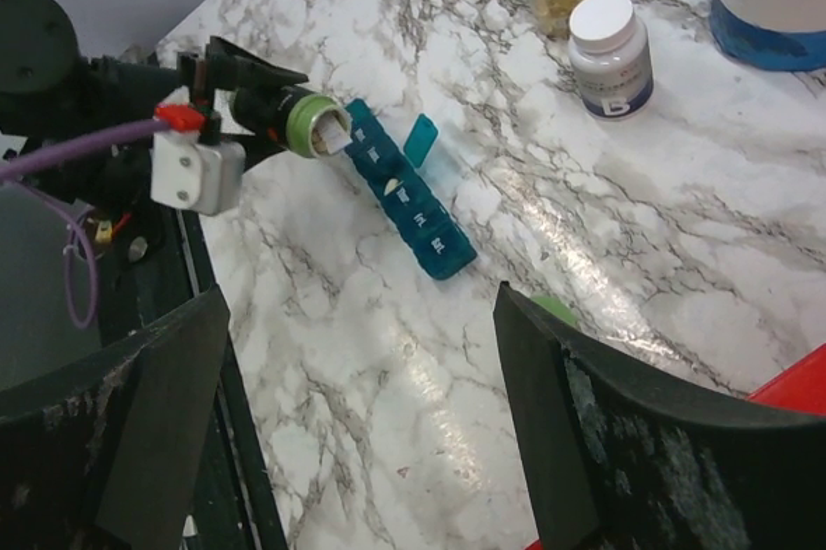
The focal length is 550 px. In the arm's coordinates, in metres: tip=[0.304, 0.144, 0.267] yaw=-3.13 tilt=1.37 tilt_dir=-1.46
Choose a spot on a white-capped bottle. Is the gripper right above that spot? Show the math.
White-capped bottle: pixel (609, 55)
Spot straight below the gripper: (551, 425)
Offset right in the image ≈ 0.085 m
Offset up in the image ≈ 0.212 m
Image right, in the arm's axes = (cos(yaw), sin(yaw)) = (cos(-3.13), sin(-3.13)) = (-1.000, -0.012)
Image up, in the arm's axes = (-sin(yaw), cos(yaw)) = (0.012, -1.000)
Move = offset right · image right + offset up · image up = 0.085 · (-1.000, -0.012) + 0.212 · (0.012, -1.000) = (-0.082, -0.213) m
Target = tip + move = (0.304, 0.144) + (-0.082, -0.213) = (0.222, -0.069) m
Length of the move = √((-0.082)² + (-0.213)²) = 0.228 m
Lined up (within 0.02 m)? 0.228 ≥ 0.02, so no
